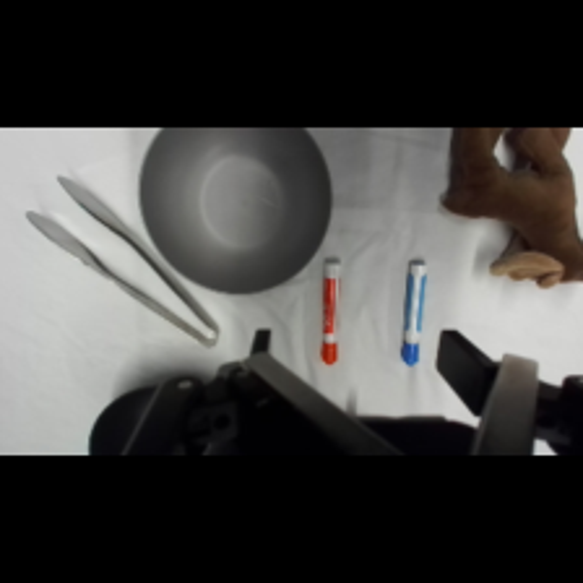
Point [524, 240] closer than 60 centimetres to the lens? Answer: yes
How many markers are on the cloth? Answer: Two markers
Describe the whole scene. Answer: A white cloth surface holds a grey bowl, a pair of tongs, a red marker and a blue marker. A brown plush toy is partly in view at the upper right. Black gripper parts reach in along the bottom.
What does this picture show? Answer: A view past a black gripper of a bowl, tongs, two markers and a brown soft toy on a white cloth.
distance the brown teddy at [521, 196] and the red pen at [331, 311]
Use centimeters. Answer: 22.7 centimetres
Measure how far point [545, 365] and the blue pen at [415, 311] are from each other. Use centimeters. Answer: 19.7 centimetres
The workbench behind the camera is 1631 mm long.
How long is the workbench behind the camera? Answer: 1631 mm
